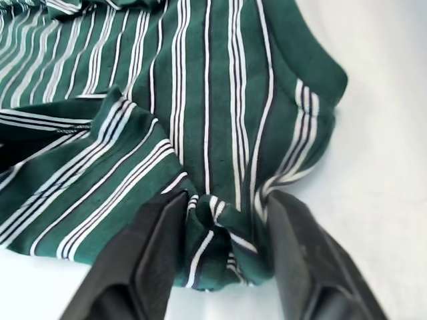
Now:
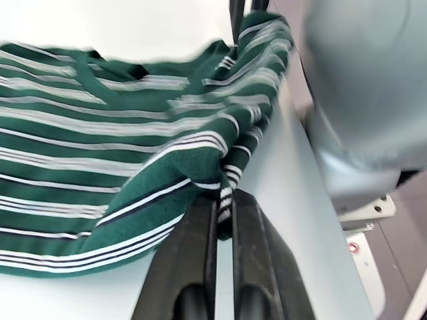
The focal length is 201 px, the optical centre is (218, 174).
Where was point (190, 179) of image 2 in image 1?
moved
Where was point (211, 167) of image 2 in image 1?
moved
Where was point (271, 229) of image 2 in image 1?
on the gripper
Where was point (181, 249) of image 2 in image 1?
on the gripper
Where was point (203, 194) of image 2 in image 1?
on the gripper
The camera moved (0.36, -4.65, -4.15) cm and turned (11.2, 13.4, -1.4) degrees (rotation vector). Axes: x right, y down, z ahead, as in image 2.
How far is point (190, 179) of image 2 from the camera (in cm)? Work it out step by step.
Match in image 1: it moved, so can't triangulate
Depth by eye ≈ 8.9 cm
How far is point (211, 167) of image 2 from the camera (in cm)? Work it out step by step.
Match in image 1: it moved, so can't triangulate
Depth by eye ≈ 8.5 cm
